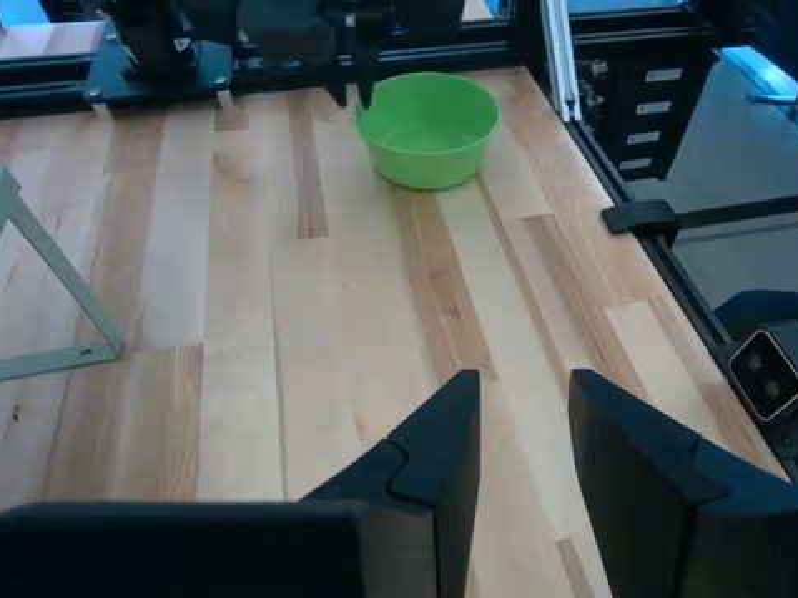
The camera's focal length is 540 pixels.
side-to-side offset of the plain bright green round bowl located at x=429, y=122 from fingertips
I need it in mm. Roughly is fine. 57 mm left
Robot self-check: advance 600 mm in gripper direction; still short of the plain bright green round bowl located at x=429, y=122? Nope
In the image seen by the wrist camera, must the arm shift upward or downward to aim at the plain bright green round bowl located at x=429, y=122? Up
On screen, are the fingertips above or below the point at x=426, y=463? Above
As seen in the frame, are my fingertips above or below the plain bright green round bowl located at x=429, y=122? Below
